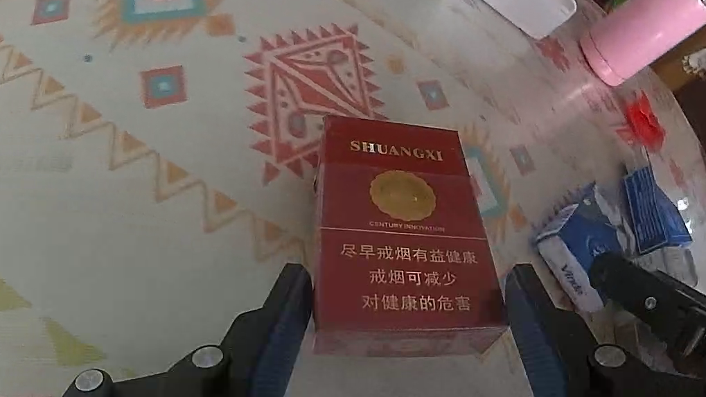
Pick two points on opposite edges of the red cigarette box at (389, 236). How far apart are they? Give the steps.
True span ≈ 5.3 cm
Endpoints: (318, 234), (485, 239)
Span in pixels = sqrt((485 - 318)^2 + (239 - 234)^2) = 167 px
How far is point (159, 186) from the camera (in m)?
0.133
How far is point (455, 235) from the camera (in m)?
0.133
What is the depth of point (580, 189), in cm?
29.1
